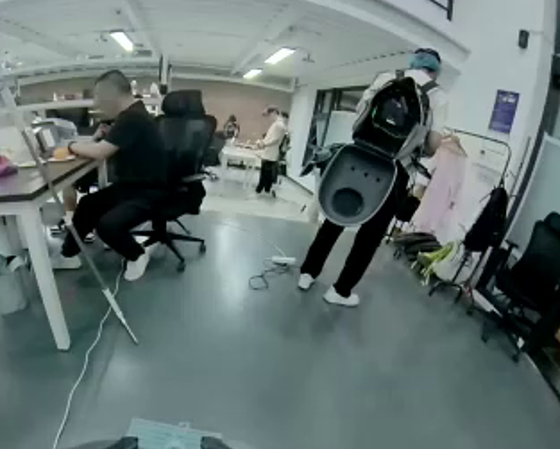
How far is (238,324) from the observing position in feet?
4.645

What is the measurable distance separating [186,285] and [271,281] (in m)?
0.620

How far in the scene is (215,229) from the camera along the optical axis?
2637 millimetres

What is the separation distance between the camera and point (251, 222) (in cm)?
308.9

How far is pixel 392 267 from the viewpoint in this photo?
2953 millimetres

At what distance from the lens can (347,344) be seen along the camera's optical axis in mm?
1536

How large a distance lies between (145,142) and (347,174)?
40.98 inches

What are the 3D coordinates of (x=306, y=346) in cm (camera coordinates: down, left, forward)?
(64.1, -17.4, 141.6)

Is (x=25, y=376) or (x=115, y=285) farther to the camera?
(x=115, y=285)

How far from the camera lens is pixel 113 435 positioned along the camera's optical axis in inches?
24.47

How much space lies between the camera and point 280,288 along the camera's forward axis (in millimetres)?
1886

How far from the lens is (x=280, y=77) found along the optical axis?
597.1 centimetres

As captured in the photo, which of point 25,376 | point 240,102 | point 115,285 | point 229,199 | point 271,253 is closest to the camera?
point 25,376

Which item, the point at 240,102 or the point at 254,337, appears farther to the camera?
the point at 240,102

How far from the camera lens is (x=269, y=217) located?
339.8 cm

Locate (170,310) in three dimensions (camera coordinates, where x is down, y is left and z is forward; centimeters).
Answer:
(46.1, 58.5, 135.0)

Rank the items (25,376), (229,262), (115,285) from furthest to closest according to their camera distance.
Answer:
(229,262)
(115,285)
(25,376)

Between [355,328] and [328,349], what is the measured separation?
33.7 cm

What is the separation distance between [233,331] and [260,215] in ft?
7.128

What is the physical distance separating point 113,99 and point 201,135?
631 mm

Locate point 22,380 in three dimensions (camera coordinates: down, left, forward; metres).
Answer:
(0.595, 1.025, 0.634)

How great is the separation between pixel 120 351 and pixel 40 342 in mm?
424

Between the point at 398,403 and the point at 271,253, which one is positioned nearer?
the point at 398,403
